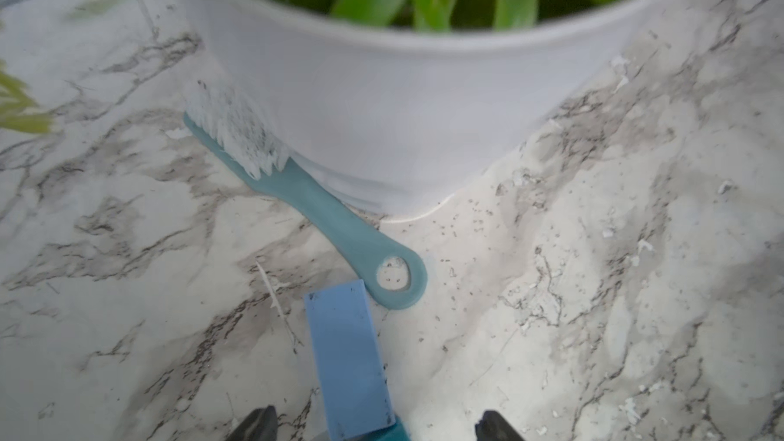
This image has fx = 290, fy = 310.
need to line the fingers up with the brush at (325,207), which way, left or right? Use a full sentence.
To reach the brush at (325,207), the hand has to go left.

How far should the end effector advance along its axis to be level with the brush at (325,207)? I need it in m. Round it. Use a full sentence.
Depth-wise, along the approach, the brush at (325,207) lies in front of the fingers by 0.09 m.

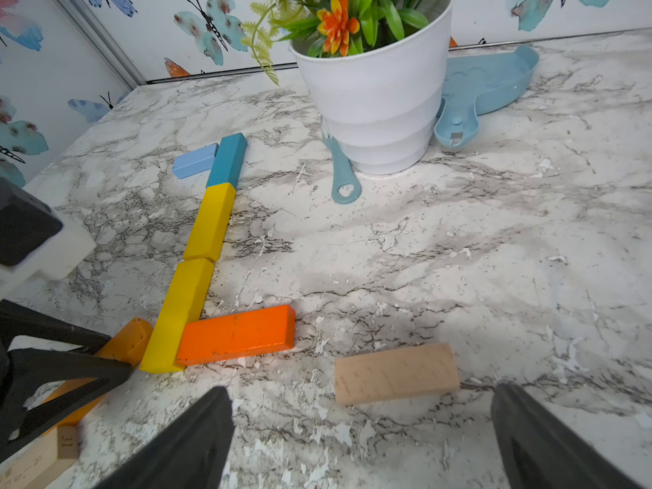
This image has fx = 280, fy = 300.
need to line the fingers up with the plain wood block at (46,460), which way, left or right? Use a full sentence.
To reach the plain wood block at (46,460), the hand has to go left.

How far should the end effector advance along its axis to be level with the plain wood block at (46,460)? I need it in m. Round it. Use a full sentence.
Depth-wise, along the approach, the plain wood block at (46,460) lies in front of the fingers by 0.05 m.

